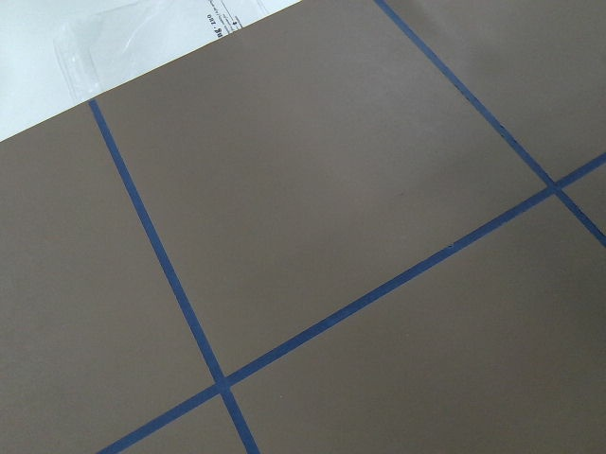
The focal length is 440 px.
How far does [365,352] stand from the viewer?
0.419 m

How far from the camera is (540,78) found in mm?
532

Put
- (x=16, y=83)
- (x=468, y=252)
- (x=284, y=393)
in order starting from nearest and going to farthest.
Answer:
(x=284, y=393) → (x=468, y=252) → (x=16, y=83)

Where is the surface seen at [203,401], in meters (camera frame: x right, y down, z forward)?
(-0.094, 0.162, 0.413)

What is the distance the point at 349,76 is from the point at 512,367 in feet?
1.239

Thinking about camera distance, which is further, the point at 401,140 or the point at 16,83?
the point at 16,83

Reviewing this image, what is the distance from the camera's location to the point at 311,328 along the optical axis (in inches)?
17.03

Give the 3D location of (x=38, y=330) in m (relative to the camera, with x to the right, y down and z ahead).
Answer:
(-0.272, 0.104, 0.451)

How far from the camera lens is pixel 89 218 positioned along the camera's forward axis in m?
0.498

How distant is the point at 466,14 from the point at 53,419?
0.669m

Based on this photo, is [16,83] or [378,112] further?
[16,83]

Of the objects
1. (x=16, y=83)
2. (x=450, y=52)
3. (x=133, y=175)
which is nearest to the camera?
(x=133, y=175)

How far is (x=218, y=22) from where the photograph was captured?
2.420 ft

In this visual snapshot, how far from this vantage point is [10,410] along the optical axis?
421 mm

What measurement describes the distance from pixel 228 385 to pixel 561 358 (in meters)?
0.312

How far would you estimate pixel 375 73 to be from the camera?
21.75 inches

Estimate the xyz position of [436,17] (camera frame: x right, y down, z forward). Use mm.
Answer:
(175, -281, 581)

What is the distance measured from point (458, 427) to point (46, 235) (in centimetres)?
46.9

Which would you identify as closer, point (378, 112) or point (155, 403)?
point (155, 403)

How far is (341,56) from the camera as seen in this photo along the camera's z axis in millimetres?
567

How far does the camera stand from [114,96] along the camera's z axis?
1.859 ft

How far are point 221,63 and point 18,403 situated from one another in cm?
44.7

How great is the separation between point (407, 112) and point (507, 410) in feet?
1.100
